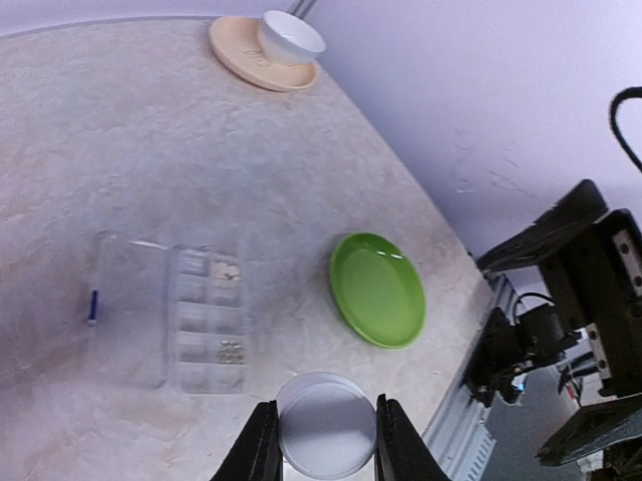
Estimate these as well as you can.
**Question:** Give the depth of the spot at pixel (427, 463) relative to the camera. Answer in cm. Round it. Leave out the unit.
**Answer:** 6

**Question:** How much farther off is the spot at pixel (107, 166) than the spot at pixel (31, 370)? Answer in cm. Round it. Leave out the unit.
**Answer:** 12

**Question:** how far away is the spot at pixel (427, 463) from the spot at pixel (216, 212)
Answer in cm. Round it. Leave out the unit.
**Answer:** 33

